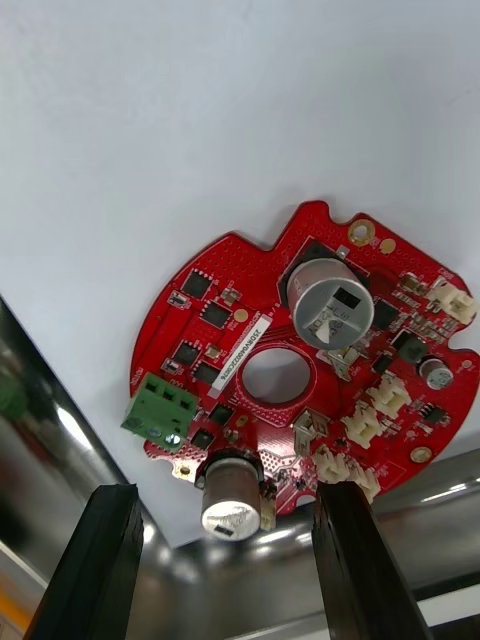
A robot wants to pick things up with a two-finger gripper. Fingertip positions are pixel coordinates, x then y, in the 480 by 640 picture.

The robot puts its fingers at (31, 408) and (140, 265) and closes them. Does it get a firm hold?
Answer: No

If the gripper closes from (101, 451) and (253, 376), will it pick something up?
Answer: Yes

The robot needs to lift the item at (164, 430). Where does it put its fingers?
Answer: [[136, 440], [192, 359]]

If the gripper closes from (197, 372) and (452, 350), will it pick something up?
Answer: No

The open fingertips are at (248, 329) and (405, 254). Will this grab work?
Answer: Yes

